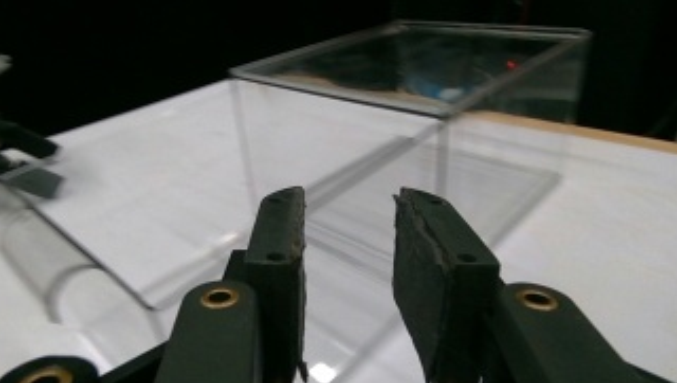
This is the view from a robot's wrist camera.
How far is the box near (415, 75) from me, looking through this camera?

Roughly 14.9 in from the viewpoint.

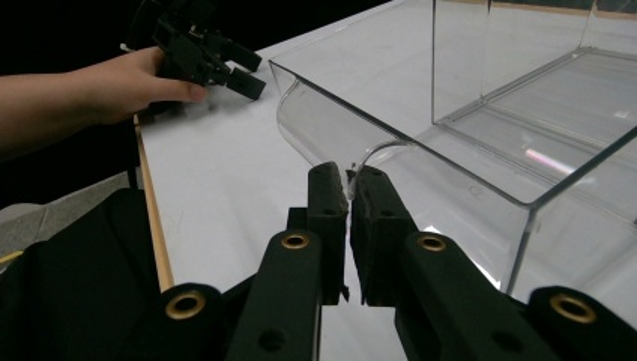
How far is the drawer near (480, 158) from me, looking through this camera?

Roughly 9.0 in from the viewpoint.

